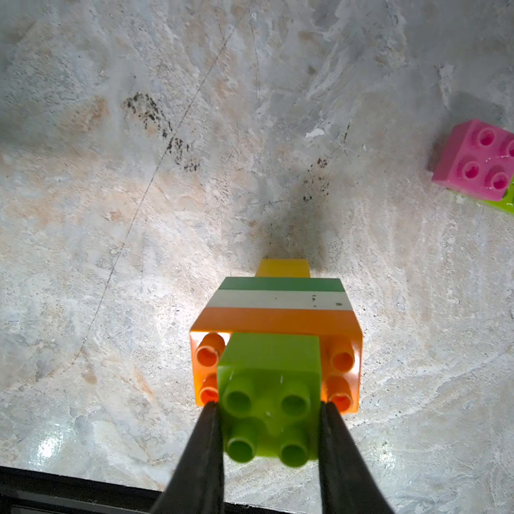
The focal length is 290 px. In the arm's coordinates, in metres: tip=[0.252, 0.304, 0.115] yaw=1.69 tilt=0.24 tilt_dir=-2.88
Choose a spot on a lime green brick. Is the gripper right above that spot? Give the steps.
Lime green brick: pixel (270, 369)
Where the gripper would land: (275, 418)
Offset right in the image ≈ 0.000 m
Offset up in the image ≈ 0.021 m
Image right, in the arm's axes = (cos(yaw), sin(yaw)) = (cos(1.69), sin(1.69)) = (-0.119, 0.993)
Image up, in the arm's axes = (-sin(yaw), cos(yaw)) = (-0.993, -0.119)
Move = offset right * image right + offset up * image up = 0.000 * (-0.119, 0.993) + 0.021 * (-0.993, -0.119) = (-0.021, -0.002) m
Target = tip + move = (0.252, 0.304) + (-0.021, -0.002) = (0.231, 0.302) m
Length of the move = sqrt((-0.021)^2 + (-0.002)^2) = 0.021 m
Lined up (within 0.02 m)? 0.021 >= 0.02, so no
